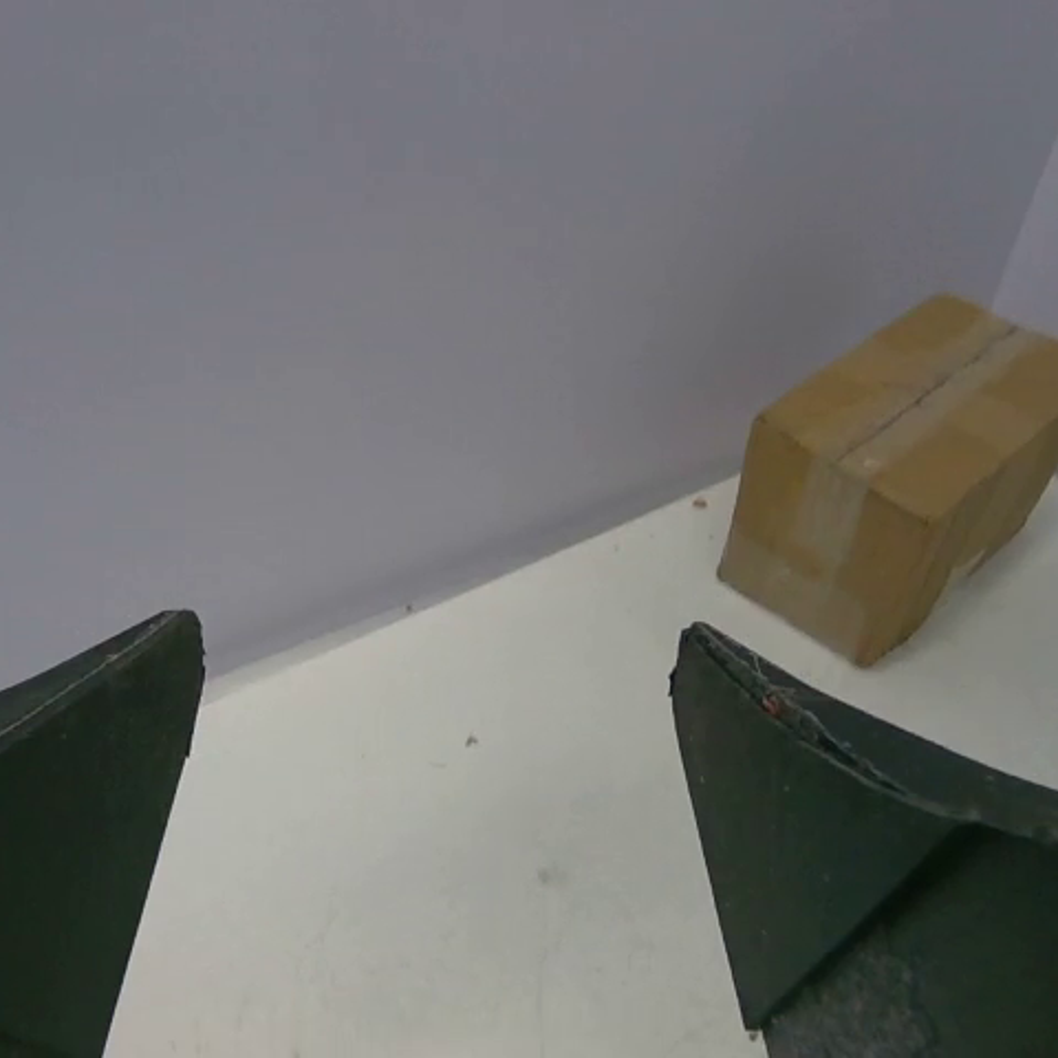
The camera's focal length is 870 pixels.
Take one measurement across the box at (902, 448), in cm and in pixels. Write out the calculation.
Physical span ≈ 28.7 cm
Edge pixels: (797, 625), (985, 311)
Apparent span = √((985 − 797)² + (625 − 311)²) = 366 px
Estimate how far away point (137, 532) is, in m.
0.598
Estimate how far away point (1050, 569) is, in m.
0.723
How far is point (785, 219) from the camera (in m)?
0.685
